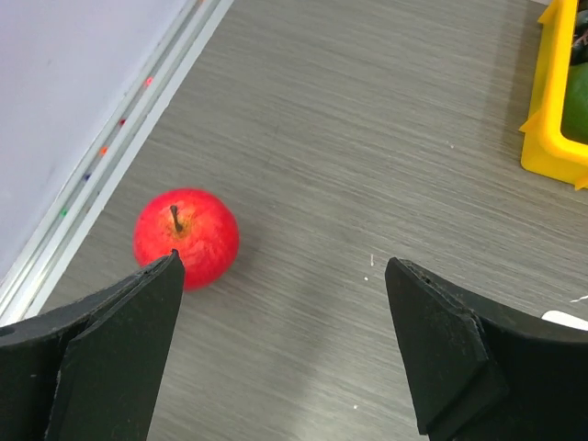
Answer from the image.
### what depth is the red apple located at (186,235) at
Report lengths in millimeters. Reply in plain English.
Looking through the camera, the red apple located at (186,235) is about 249 mm away.

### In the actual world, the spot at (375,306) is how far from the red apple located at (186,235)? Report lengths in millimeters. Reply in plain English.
In the real scene, the spot at (375,306) and the red apple located at (186,235) are separated by 165 mm, point to point.

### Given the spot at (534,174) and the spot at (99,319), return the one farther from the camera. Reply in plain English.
Of the pair the spot at (534,174) and the spot at (99,319), the one farther out is the spot at (534,174).

